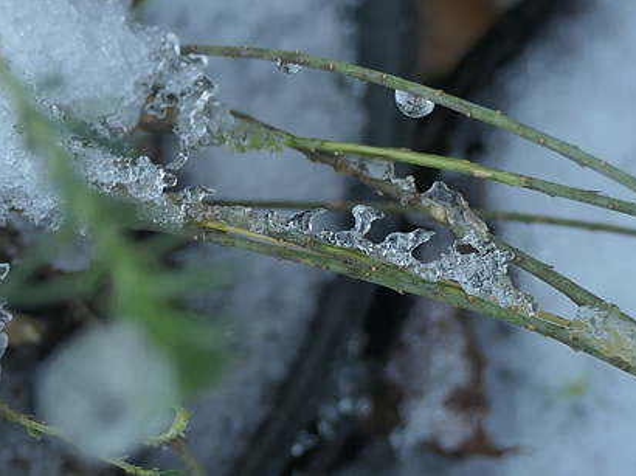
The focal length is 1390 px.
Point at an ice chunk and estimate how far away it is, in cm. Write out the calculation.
Pixel: (399, 248)
Edge pixels: (210, 208), (535, 301)
Apparent size = √((535 - 210)² + (301 - 208)²) = 338 px
Physical size ≈ 2.7 cm
Depth = focal length · physical size / apparent size = 1390 · 2.7 / 338 = 11.1 cm
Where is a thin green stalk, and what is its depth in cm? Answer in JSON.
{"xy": [480, 213], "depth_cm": 12.5}
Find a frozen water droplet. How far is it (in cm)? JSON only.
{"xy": [107, 388], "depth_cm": 7.9}
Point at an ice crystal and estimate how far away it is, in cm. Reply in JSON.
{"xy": [632, 346], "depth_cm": 10.2}
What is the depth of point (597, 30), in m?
0.17
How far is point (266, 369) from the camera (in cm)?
15.2
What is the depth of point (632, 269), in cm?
16.3
